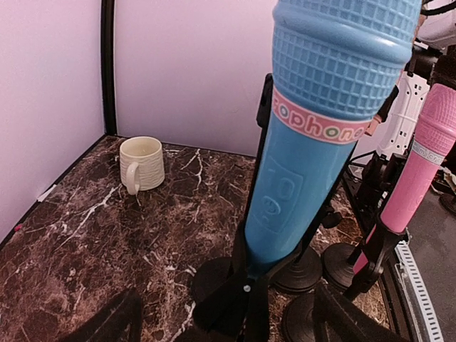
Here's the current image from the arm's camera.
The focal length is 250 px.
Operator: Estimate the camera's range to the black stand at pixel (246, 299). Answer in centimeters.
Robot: About 11.9 cm.
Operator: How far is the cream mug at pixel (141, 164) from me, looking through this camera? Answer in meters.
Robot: About 0.471 m.
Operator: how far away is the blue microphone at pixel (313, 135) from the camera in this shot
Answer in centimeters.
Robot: About 8.0 cm.
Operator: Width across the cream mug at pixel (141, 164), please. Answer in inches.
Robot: About 3.7 in.
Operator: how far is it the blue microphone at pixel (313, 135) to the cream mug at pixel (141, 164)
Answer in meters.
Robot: About 0.436 m.
